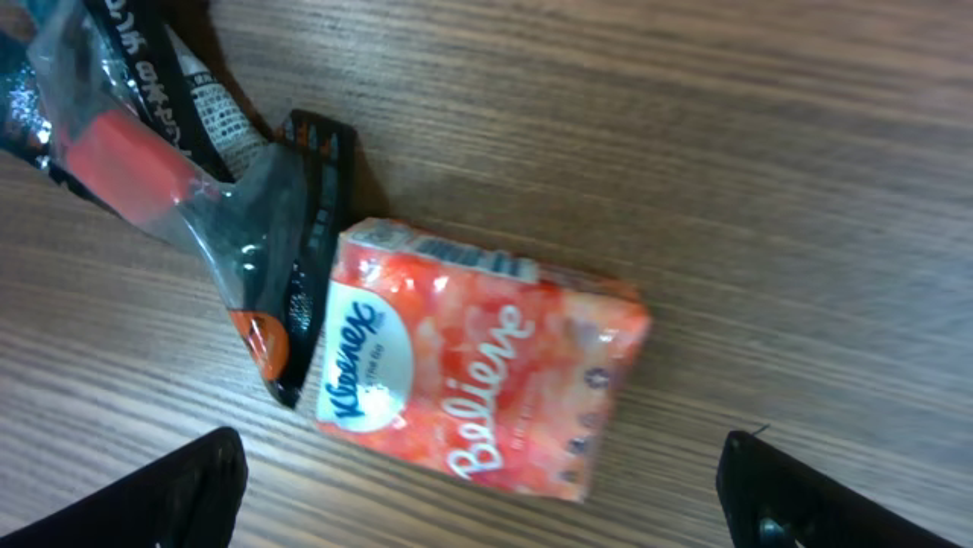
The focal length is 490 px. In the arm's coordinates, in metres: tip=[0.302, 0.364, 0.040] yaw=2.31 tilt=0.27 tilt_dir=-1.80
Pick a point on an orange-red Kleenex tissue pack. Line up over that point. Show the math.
Orange-red Kleenex tissue pack: at (479, 373)
Where the gripper would land: (493, 409)
Error right in the picture ~ -0.003 m
Error up in the picture ~ 0.008 m
Picture right, in the arm's axes = (cos(yaw), sin(yaw)) = (cos(2.31), sin(2.31)) = (-0.674, 0.739)
Picture up, in the arm's axes = (-sin(yaw), cos(yaw)) = (-0.739, -0.674)
Move = error right * picture right + error up * picture up = -0.003 * (-0.674, 0.739) + 0.008 * (-0.739, -0.674) = (-0.004, -0.008) m
Target = tip + move = (0.302, 0.364) + (-0.004, -0.008) = (0.298, 0.356) m
Distance to move = sqrt((-0.004)**2 + (-0.008)**2) = 0.009 m
Lined up already (within 0.02 m)? 0.009 < 0.02, so yes
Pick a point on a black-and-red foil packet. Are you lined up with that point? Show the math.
Black-and-red foil packet: at (169, 139)
Where the gripper would land: (493, 409)
Error right in the picture ~ -0.084 m
Error up in the picture ~ 0.061 m
Picture right, in the arm's axes = (cos(yaw), sin(yaw)) = (cos(2.31), sin(2.31)) = (-0.674, 0.739)
Picture up, in the arm's axes = (-sin(yaw), cos(yaw)) = (-0.739, -0.674)
Move = error right * picture right + error up * picture up = -0.084 * (-0.674, 0.739) + 0.061 * (-0.739, -0.674) = (0.012, -0.103) m
Target = tip + move = (0.302, 0.364) + (0.012, -0.103) = (0.314, 0.261) m
Distance to move = sqrt(0.012**2 + (-0.103)**2) = 0.104 m
Lined up (within 0.02 m)? 0.104 >= 0.02, so no
